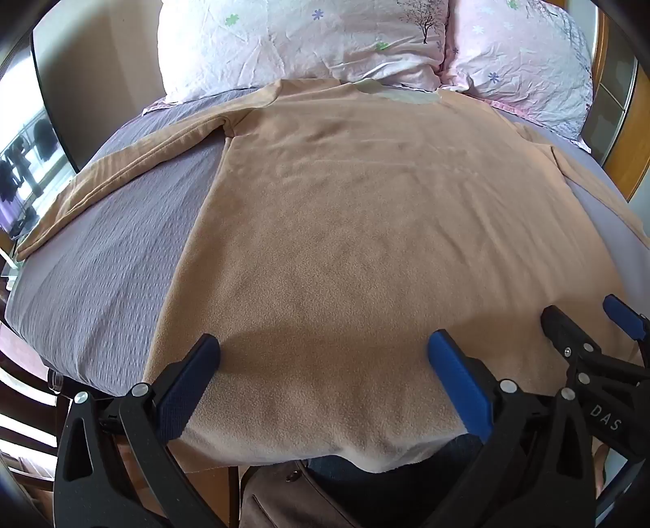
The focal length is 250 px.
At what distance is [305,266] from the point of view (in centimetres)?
13.6

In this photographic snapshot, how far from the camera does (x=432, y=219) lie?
6.16 inches

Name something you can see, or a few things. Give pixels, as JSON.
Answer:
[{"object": "grey bed sheet", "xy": [101, 260]}, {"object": "window", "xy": [24, 163]}]

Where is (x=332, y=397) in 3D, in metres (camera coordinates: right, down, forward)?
(0.003, 0.056, 0.097)

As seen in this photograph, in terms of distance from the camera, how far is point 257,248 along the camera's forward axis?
143 mm

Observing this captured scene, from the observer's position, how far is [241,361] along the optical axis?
0.346 ft

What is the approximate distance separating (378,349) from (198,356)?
79 mm

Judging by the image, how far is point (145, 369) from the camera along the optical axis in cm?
9.5

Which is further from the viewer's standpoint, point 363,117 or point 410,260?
point 363,117

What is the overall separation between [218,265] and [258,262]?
0.078 ft

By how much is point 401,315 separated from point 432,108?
31.5cm

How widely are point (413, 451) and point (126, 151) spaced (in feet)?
1.263

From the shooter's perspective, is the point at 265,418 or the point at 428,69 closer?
the point at 265,418

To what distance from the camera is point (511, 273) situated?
13.2 centimetres

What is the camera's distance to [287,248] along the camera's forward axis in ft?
0.469

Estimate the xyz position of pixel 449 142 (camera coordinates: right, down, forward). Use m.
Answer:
(0.133, -0.130, 0.219)

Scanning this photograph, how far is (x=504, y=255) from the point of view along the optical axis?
14.0cm

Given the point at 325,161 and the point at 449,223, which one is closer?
the point at 449,223
